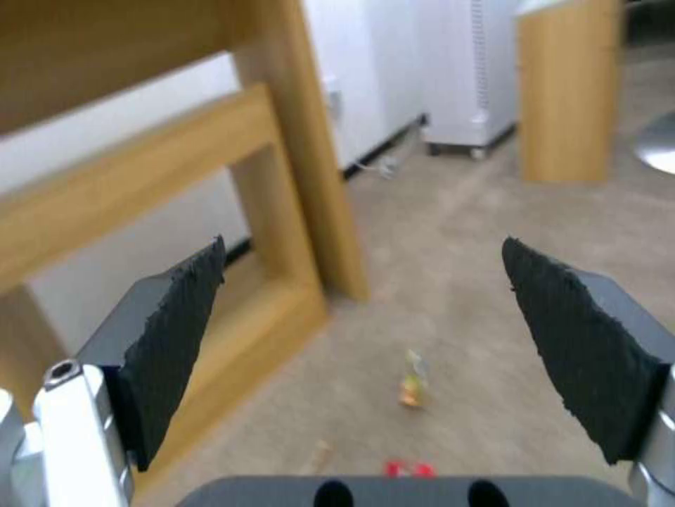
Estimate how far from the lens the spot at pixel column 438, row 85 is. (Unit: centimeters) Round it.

I'd estimate 149 centimeters.

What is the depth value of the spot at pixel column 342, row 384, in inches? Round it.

Roughly 31 inches from the viewpoint.

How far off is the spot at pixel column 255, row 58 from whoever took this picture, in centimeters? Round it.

93 centimeters.

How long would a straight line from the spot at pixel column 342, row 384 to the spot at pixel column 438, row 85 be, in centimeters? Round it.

113 centimeters or so.

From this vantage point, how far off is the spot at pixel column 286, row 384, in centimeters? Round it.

It's roughly 84 centimeters from the lens.

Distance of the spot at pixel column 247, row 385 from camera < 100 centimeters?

yes

